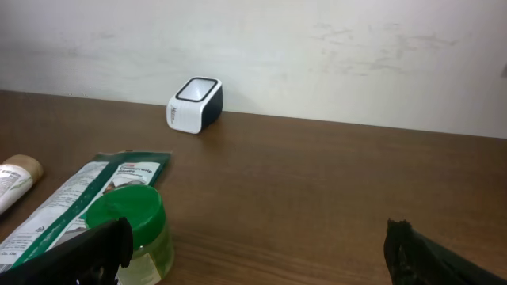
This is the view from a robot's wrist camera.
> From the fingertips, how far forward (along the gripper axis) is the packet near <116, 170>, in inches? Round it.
11 inches
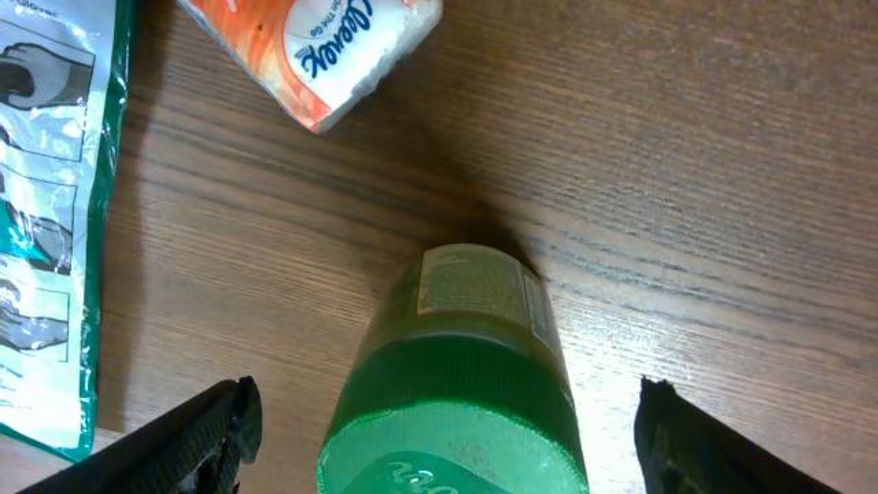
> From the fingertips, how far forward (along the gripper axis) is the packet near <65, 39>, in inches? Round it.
3 inches
